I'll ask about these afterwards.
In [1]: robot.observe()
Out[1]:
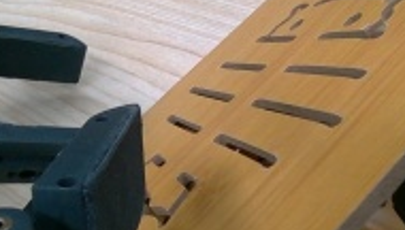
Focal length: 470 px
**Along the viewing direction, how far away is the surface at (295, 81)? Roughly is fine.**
It's roughly 13 centimeters from the lens.

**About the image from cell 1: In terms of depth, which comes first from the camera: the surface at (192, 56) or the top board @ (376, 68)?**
The top board @ (376, 68), by the look of it.

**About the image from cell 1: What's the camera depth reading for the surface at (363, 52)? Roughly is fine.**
The depth is 11 centimeters.

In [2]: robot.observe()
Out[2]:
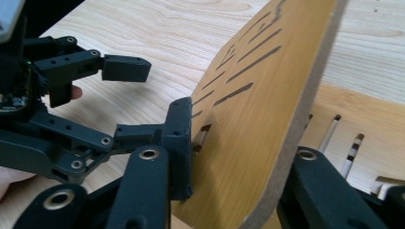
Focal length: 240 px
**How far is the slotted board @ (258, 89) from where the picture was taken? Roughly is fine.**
Somewhere near 8 centimeters.

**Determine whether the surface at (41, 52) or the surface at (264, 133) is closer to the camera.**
Closer: the surface at (264, 133)

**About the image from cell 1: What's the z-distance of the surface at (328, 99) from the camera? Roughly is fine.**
10 centimeters, roughly.

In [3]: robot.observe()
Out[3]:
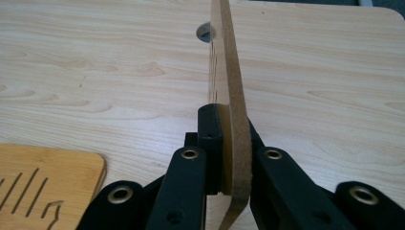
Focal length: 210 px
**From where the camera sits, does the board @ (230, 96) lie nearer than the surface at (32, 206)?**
Yes.

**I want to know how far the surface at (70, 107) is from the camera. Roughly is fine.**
It's 25 centimeters away.

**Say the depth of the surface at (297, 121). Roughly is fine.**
It's 21 centimeters away.

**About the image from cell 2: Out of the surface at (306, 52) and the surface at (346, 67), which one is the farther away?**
The surface at (346, 67) is more distant.

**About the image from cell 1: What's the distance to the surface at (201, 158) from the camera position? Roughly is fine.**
I'd say 13 centimeters.

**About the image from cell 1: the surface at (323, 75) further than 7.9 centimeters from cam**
Yes.

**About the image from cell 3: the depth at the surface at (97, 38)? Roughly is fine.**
That's 32 centimeters.

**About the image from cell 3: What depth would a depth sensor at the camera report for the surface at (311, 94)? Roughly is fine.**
About 23 centimeters.

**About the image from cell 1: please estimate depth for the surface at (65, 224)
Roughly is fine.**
The camera is 7 centimeters from the surface at (65, 224).

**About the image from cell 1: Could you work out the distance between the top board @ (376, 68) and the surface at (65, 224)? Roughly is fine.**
The distance is about 7 centimeters.

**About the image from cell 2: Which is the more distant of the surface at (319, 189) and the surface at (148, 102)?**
The surface at (148, 102), it's more distant.

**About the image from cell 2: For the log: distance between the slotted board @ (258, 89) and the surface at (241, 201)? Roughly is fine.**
Around 4 centimeters, point to point.

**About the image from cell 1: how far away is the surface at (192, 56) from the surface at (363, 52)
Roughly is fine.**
Best guess: 13 centimeters.

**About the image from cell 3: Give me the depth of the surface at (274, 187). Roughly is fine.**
About 6 centimeters from the camera.

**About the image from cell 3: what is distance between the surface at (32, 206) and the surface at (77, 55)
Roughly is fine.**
About 21 centimeters, straight-line.

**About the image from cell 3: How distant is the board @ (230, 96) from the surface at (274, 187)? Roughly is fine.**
Somewhere around 3 centimeters.

